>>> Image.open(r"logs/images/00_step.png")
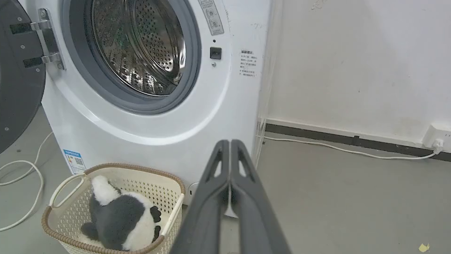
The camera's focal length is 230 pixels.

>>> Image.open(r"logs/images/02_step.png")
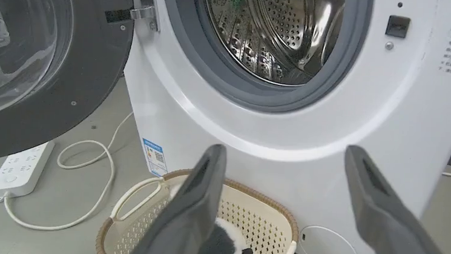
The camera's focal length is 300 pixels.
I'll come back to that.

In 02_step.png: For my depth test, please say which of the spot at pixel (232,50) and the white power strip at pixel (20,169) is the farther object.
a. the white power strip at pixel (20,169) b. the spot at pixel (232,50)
a.
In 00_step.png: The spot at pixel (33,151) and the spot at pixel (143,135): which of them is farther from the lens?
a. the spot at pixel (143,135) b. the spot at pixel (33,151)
b.
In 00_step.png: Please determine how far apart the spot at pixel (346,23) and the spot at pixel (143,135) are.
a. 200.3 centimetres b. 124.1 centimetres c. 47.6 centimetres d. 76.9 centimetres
d.
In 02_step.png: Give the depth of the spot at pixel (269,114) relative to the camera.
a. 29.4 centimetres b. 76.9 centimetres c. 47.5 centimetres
c.
